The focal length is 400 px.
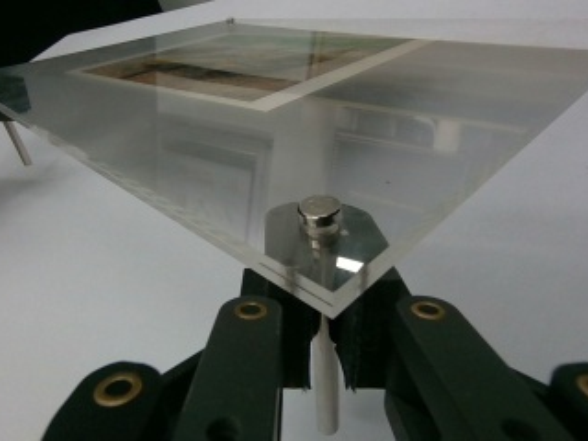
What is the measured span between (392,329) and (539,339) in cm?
7.6

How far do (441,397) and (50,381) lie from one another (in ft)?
0.557

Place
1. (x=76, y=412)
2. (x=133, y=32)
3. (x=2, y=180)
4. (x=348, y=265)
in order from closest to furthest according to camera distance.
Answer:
(x=76, y=412)
(x=348, y=265)
(x=2, y=180)
(x=133, y=32)

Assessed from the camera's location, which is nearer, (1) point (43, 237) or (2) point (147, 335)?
(2) point (147, 335)

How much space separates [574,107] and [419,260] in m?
0.107

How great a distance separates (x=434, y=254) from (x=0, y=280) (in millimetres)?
236

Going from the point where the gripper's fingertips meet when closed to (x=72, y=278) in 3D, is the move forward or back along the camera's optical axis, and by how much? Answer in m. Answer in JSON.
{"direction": "forward", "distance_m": 0.094}

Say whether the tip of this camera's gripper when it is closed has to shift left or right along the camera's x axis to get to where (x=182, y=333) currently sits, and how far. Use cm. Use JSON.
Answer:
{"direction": "left", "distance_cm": 5.0}

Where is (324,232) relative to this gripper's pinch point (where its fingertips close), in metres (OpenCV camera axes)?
(0.001, -0.004, -0.029)

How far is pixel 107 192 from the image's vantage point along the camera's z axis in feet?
0.845

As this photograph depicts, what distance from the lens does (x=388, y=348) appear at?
77 millimetres

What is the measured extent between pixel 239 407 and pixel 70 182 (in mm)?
283

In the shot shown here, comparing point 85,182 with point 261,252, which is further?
point 85,182

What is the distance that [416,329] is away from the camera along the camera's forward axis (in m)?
0.066

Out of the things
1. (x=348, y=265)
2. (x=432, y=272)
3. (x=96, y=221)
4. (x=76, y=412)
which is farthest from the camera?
(x=96, y=221)

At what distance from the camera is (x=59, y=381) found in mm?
162

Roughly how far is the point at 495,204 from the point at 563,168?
32mm

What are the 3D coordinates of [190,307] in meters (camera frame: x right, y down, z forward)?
(-0.044, 0.037, 0.169)

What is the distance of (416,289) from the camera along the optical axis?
14.4cm

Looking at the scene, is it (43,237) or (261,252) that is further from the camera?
(43,237)

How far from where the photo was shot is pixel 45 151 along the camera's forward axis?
1.115 ft

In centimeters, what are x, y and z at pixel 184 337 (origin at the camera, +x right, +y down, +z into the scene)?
(-4.4, 4.7, 16.0)

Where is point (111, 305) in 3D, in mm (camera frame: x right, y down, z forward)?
(-86, 40, 184)

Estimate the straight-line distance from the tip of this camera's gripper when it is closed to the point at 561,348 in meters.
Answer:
0.079

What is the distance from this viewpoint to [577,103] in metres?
0.183

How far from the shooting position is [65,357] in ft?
0.559

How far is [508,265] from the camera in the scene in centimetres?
14.0
